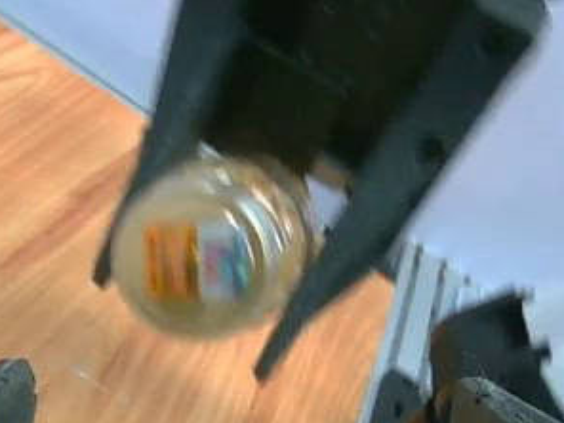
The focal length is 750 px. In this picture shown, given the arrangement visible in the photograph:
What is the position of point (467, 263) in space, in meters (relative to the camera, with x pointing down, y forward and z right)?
(0.055, 0.778, 0.191)

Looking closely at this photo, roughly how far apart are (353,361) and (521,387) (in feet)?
0.634

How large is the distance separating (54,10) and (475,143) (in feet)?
1.438

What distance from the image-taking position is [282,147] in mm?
261

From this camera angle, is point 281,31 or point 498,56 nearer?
point 498,56

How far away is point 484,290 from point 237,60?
594 millimetres

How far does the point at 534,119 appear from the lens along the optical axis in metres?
0.695

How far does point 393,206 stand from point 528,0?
0.066m

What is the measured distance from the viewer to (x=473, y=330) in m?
0.438

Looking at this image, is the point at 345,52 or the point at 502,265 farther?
the point at 502,265

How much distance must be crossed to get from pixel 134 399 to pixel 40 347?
6.4 cm

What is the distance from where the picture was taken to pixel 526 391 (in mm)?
402

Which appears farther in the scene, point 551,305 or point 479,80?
point 551,305

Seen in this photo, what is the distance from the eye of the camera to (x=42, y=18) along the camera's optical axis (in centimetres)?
77.5

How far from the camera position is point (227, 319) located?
0.178m

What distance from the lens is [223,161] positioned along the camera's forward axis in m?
0.211

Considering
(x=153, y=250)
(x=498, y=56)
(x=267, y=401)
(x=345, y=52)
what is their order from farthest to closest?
1. (x=267, y=401)
2. (x=345, y=52)
3. (x=498, y=56)
4. (x=153, y=250)

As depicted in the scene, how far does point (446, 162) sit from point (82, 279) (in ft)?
1.095

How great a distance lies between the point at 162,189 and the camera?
182 millimetres

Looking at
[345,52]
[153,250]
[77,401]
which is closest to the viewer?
[153,250]

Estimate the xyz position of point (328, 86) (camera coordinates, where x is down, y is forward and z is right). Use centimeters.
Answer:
(-3.9, 24.2, 1.4)

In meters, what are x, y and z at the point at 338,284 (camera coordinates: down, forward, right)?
(0.022, 0.221, 0.016)

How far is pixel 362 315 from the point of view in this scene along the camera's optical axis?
24.89 inches
